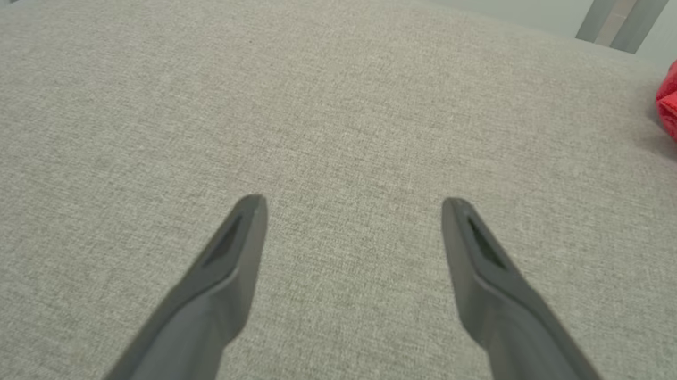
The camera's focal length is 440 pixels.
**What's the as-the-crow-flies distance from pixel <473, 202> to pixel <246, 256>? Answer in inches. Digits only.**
5.9

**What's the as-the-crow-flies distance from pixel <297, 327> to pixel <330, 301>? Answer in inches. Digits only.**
0.6

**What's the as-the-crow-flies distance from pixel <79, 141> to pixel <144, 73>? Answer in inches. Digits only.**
2.5

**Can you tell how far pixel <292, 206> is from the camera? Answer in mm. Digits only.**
200

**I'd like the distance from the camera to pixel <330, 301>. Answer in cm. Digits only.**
17.2

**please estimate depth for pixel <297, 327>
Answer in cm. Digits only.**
16.5

